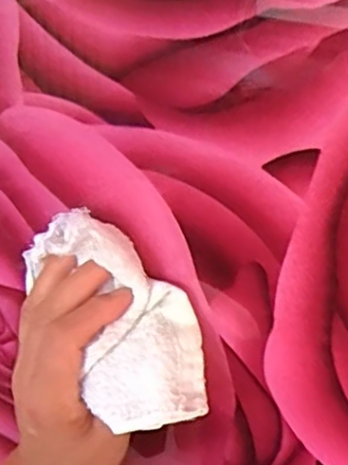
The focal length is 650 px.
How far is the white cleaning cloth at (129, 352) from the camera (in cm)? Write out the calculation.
Edge pixels: (62, 212), (174, 424)
Real size ≈ 13.5 cm
Apparent size = √((174 − 62)² + (424 − 212)²) = 240 px
Distance = focal length × real size ÷ apparent size = 650 × 13.5 ÷ 240 = 36.6 cm
